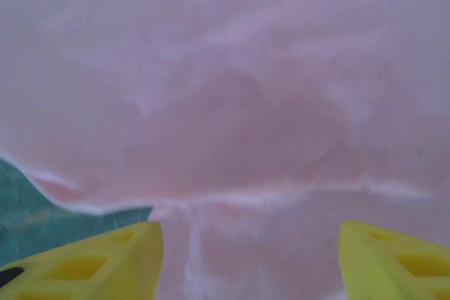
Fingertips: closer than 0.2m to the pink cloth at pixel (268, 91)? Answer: yep
